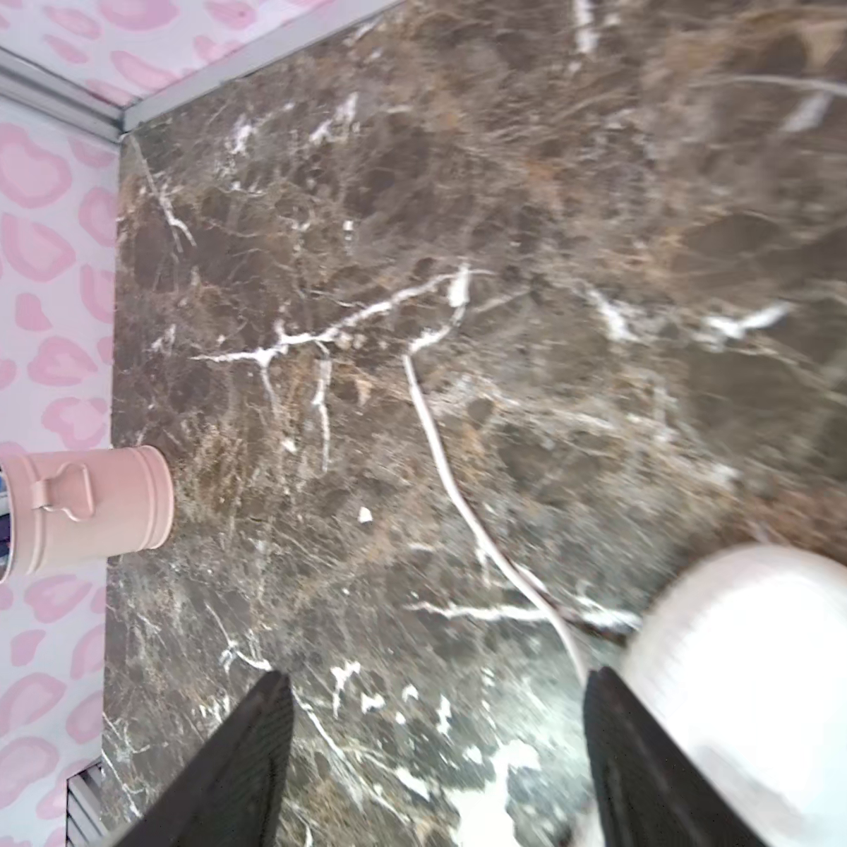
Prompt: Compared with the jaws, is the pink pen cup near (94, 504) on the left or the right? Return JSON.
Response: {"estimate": "left"}

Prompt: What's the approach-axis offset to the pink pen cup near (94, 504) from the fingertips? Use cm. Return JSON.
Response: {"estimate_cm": 25}

